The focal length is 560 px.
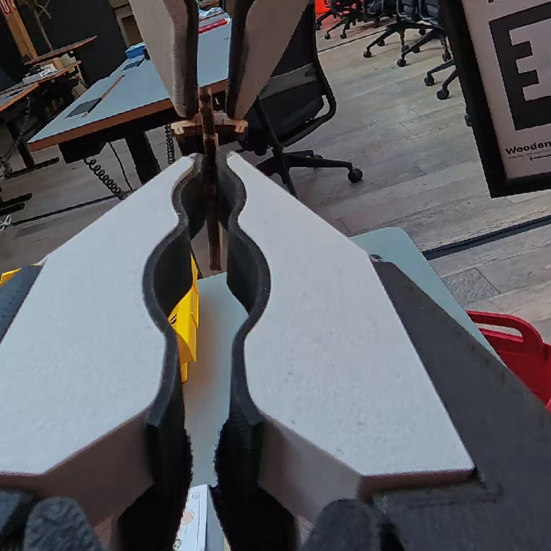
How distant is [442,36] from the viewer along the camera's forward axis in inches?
186.92

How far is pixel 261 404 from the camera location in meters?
0.075

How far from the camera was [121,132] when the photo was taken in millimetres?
1731

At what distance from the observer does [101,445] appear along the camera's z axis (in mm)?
69

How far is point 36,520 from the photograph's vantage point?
0.061 metres

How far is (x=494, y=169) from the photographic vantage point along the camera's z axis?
799 mm

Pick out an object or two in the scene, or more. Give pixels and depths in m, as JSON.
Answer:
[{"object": "small light cross-shaped joint", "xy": [209, 127], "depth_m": 0.138}]

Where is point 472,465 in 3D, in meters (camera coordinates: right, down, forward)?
(0.022, 0.021, 0.071)

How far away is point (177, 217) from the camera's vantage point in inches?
4.14

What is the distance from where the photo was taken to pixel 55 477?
65 millimetres

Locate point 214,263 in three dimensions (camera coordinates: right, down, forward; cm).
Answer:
(-2.0, -0.5, 17.1)
